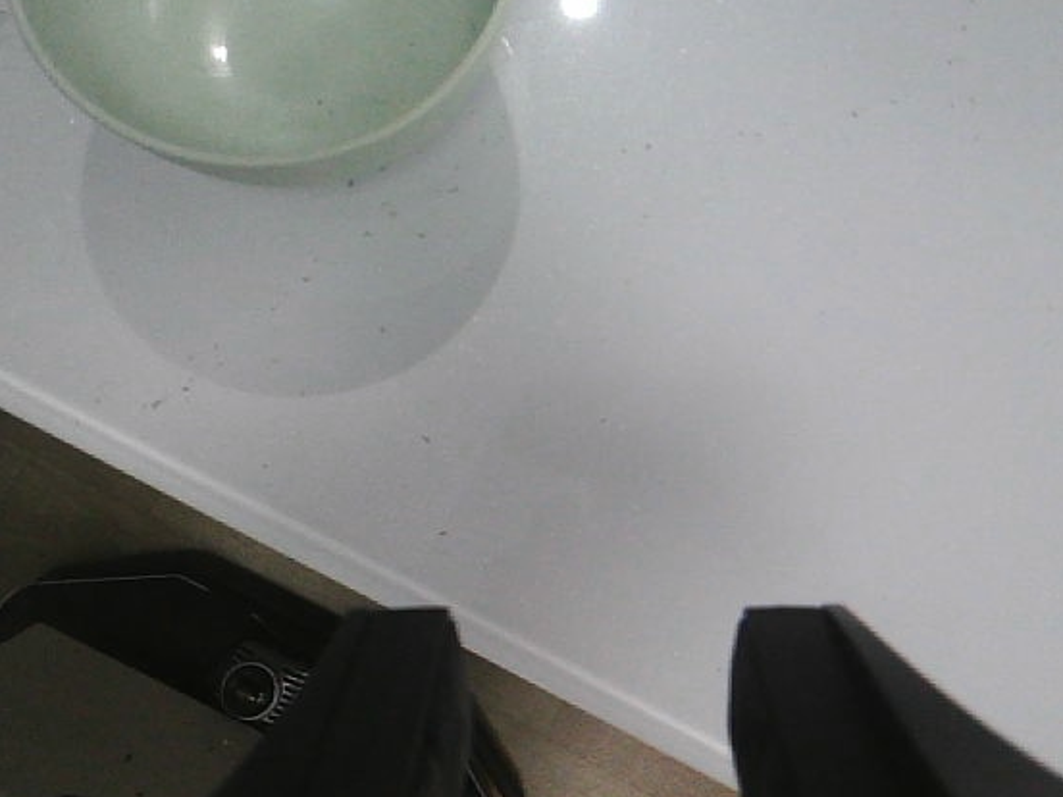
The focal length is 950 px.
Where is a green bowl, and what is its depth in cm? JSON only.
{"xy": [255, 81], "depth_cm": 30.0}
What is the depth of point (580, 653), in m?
0.280
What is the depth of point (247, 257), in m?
0.295
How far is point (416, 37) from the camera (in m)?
0.308
